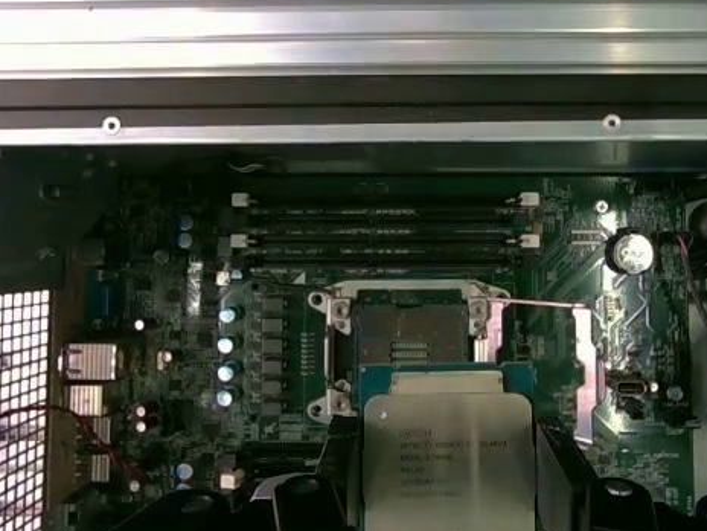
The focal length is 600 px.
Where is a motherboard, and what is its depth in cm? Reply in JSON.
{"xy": [246, 295], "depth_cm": 30.8}
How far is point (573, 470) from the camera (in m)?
0.119
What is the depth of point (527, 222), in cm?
29.2
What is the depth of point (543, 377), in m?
0.304
